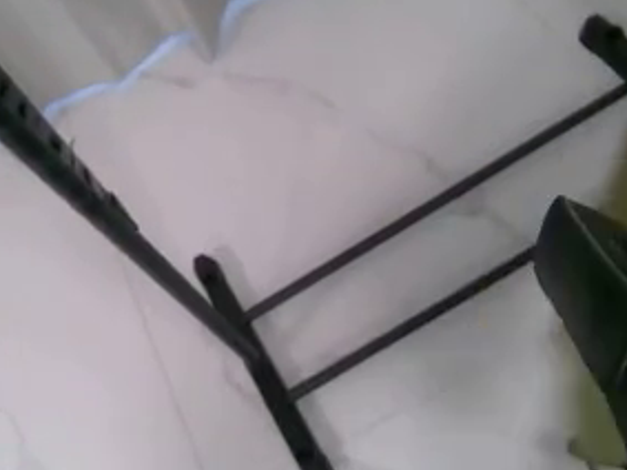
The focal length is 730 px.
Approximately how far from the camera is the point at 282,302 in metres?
1.123

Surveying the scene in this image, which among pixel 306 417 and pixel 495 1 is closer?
pixel 306 417

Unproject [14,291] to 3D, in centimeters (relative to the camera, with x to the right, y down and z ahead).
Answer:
(-53.4, 10.1, 122.8)

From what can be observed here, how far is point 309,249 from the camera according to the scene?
1.162m

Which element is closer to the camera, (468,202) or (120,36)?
(468,202)

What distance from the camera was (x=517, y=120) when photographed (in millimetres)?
1190

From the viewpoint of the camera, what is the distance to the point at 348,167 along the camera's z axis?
47.67 inches

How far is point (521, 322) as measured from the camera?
1.054 metres

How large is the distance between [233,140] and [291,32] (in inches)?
9.75

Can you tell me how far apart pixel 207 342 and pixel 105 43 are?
24.05 inches

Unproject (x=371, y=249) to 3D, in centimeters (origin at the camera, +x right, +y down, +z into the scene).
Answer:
(8.3, 2.2, 113.4)

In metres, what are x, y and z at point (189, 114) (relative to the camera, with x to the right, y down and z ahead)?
(-0.233, -0.224, 1.329)

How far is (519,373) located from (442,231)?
0.235 m

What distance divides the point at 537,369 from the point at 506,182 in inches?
11.29

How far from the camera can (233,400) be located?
3.534 ft

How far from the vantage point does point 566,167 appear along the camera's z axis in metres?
1.141

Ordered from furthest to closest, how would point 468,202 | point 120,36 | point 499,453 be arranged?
1. point 120,36
2. point 468,202
3. point 499,453

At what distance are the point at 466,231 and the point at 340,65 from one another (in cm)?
39.1

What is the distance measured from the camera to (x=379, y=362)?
1063 millimetres

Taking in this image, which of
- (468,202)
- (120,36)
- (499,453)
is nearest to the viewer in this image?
(499,453)

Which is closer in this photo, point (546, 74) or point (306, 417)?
point (306, 417)

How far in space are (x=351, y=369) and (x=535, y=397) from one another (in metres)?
0.245

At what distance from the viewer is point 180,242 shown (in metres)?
1.211
